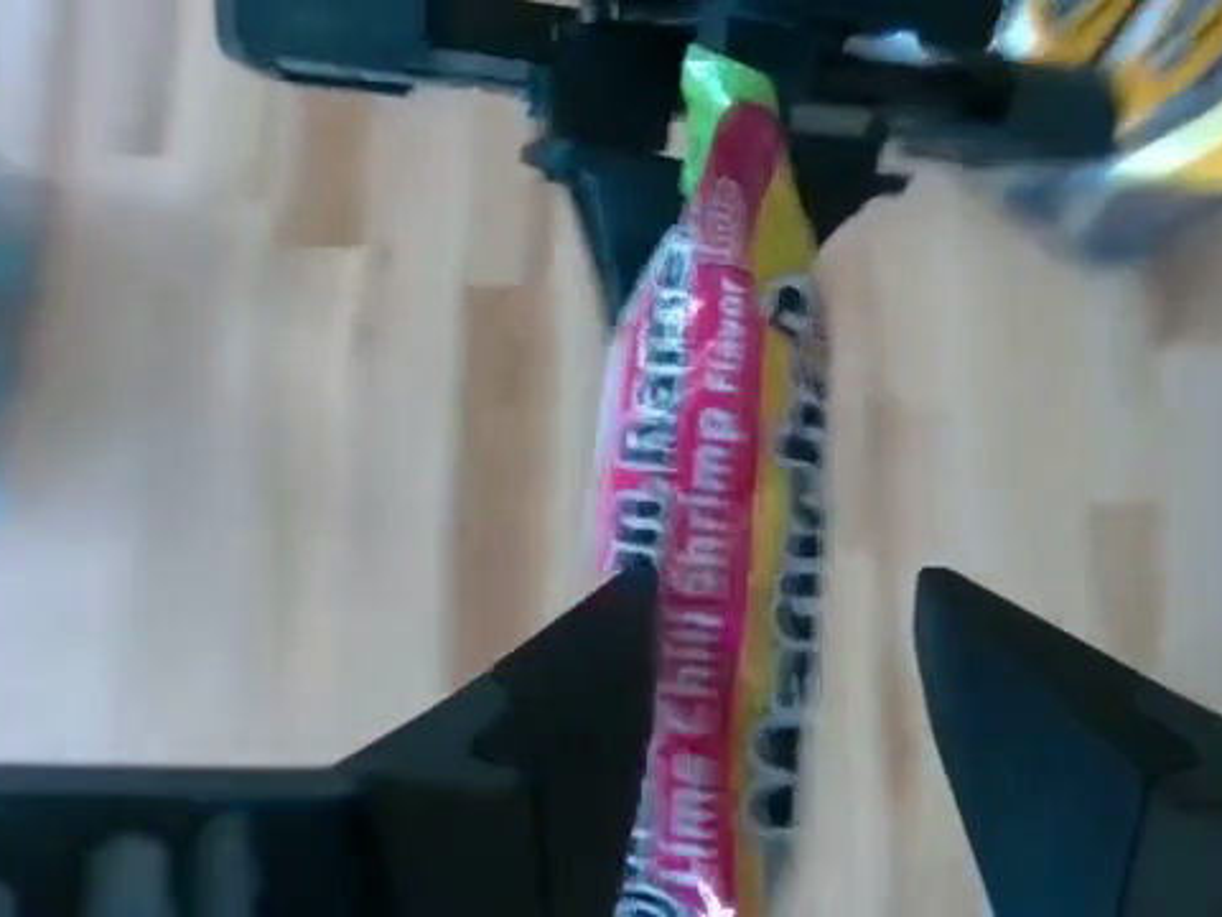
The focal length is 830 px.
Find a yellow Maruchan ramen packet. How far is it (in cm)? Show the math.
Pixel: (714, 368)
Edges: (601, 480), (820, 484)
Size in pixels = √((820 − 601)² + (484 − 480)²) = 219 px
Physical size ≈ 3.3 cm
Depth = focal length × physical size ÷ size in pixels = 830 × 3.3 ÷ 219 = 12.5 cm
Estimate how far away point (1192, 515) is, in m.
0.355
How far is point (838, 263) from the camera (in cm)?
37.1
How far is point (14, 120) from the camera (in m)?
0.365
